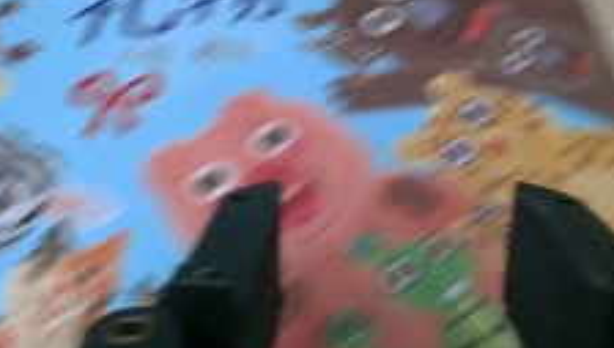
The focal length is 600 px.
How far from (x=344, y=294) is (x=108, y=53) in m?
0.098

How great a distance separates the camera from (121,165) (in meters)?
0.135

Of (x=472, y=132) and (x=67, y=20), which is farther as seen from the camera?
(x=67, y=20)

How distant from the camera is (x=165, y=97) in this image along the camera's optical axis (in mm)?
150

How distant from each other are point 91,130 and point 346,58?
6.6 centimetres

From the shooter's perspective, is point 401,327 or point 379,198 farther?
point 379,198

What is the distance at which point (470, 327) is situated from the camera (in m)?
0.103

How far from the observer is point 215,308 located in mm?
67

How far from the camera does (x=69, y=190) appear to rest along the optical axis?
5.16 inches

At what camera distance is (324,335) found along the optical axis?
0.106 m

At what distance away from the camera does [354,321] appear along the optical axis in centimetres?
10.6

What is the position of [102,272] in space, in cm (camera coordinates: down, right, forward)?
(1.9, -3.9, 11.6)

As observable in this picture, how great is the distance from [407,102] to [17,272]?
0.303ft

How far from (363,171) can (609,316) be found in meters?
0.070

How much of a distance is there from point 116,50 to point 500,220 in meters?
0.110

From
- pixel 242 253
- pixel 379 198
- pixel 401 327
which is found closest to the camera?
pixel 242 253

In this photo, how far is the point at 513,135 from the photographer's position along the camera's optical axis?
0.137 meters

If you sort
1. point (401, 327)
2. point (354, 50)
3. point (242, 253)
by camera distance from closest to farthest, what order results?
point (242, 253) → point (401, 327) → point (354, 50)

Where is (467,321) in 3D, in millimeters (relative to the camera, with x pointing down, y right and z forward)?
(26, 29, 104)

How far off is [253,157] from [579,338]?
0.272ft

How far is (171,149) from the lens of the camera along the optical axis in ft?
0.453

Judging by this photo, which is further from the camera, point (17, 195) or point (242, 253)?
point (17, 195)

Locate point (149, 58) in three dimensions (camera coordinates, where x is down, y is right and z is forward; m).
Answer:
(-0.031, -0.042, 0.161)
